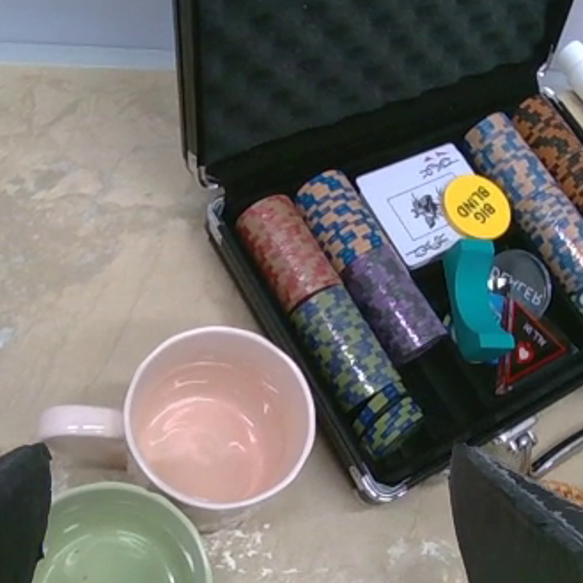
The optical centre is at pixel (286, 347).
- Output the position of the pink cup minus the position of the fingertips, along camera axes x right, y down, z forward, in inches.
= [-1.3, 0.9, 9.8]
